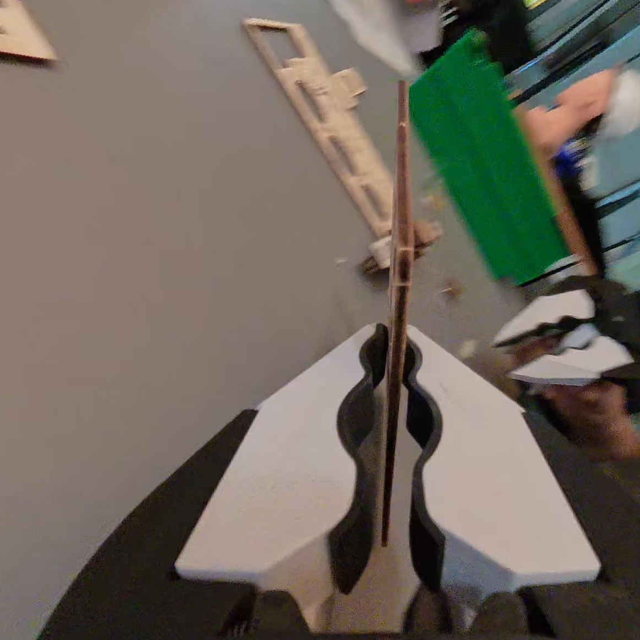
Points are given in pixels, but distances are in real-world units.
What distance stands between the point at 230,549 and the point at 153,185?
16.6 centimetres

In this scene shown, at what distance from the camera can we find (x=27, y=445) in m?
0.127

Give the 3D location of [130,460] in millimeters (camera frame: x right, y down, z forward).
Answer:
(-55, 45, 142)

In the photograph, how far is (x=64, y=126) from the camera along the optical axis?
0.181 metres

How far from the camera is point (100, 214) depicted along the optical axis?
0.175 meters

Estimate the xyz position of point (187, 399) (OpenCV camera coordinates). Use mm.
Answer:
(-45, 30, 166)

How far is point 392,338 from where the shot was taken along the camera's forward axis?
115 millimetres

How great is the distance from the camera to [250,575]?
0.205 feet

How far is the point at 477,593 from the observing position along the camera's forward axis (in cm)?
6.1

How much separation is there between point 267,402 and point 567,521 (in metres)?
0.064

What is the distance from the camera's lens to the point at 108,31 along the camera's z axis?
22.0cm

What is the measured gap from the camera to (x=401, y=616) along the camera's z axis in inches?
7.65

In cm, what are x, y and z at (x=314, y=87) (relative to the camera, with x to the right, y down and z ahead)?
(0.2, -17.2, 36.4)

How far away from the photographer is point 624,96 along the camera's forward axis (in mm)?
1474
